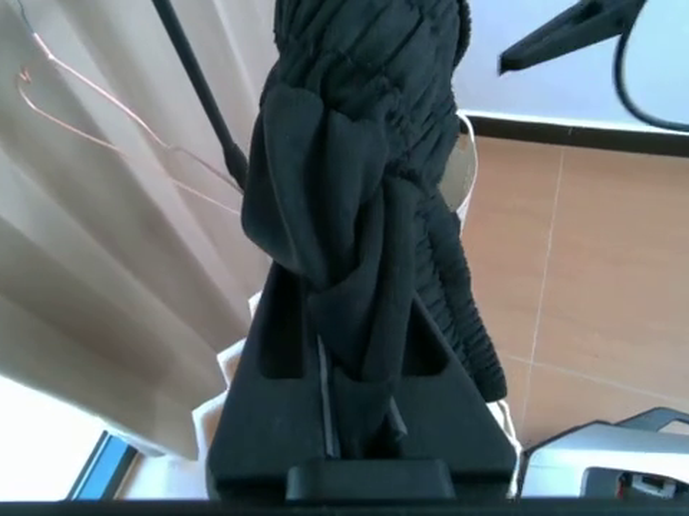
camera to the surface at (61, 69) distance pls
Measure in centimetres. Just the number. 61.9
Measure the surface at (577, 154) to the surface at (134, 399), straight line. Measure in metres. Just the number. 1.586
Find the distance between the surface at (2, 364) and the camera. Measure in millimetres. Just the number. 624
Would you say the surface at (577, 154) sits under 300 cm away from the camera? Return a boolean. true
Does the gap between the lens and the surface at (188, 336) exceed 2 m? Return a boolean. false
